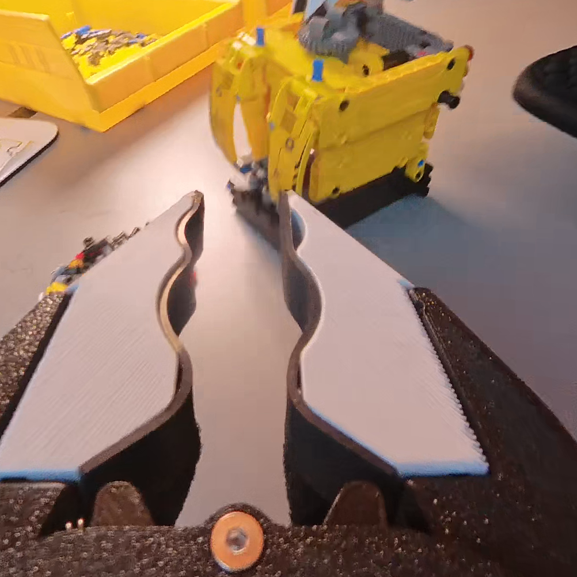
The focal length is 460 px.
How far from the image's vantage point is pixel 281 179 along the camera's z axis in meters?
0.23

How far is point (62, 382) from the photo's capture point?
0.07 metres

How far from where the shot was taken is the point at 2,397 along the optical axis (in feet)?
0.23

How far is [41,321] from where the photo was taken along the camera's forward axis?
0.09 m

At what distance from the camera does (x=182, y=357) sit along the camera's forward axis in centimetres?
8.0

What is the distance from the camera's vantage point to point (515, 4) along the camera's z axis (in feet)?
1.62

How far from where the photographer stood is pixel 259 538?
55 mm

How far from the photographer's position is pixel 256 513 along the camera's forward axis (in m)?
0.18

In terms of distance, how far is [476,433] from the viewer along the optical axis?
0.07 m
